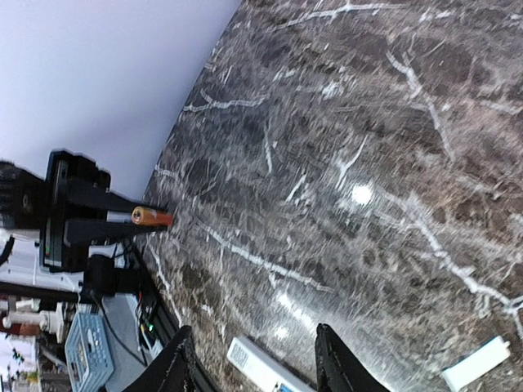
Looking at the gripper, is the orange battery off to its left or its right?
Answer:
That's left.
What is the depth gap between the gripper fingertips and the orange battery, along the approach direction only? Answer in centimeters.
Answer:
10.1 cm along the approach axis.
